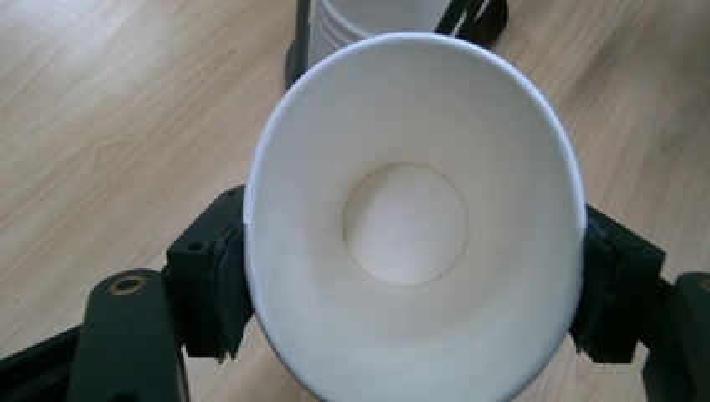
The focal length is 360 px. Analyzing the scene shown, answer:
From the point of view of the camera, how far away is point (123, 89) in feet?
0.715

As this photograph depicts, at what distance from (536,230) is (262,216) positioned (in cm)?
6.5

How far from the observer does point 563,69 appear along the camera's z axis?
282 mm

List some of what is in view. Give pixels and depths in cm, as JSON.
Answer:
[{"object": "smooth white paper cup", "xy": [409, 226], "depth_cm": 13.9}]

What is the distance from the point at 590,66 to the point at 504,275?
276 millimetres

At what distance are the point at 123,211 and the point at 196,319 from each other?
0.506 ft

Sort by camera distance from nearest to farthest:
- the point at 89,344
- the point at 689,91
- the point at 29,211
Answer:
the point at 89,344 < the point at 29,211 < the point at 689,91

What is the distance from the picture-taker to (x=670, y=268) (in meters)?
0.232

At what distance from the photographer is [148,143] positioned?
0.208 meters

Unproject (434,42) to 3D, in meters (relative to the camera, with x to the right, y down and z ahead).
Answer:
(0.018, -0.035, 0.080)

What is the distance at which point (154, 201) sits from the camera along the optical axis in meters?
0.196

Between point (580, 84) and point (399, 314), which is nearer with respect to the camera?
point (399, 314)

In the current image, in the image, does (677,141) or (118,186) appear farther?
(677,141)

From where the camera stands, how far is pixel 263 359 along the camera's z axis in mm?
177

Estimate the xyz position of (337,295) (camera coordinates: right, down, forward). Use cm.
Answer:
(-0.5, 2.7, 10.3)

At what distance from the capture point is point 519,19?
0.967ft

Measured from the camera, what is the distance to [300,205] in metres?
0.097

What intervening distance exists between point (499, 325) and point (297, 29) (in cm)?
17.0
